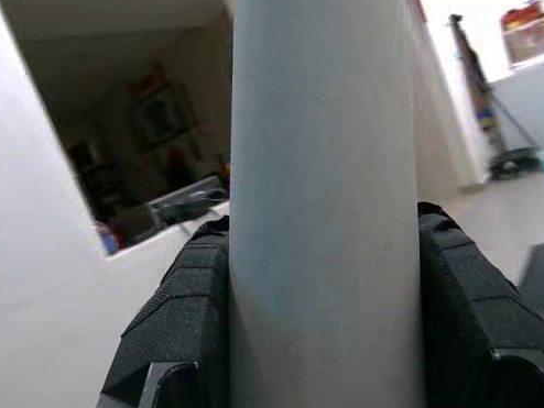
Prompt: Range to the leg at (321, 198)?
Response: That's 6.9 cm.

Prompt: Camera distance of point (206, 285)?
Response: Close to 7.0 cm.

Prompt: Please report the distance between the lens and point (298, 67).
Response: Depth: 7.0 cm.

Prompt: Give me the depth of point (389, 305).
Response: Approximately 7.0 cm.

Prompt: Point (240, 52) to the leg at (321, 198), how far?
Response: ~3.1 cm

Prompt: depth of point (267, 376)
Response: Somewhere near 7.0 cm.

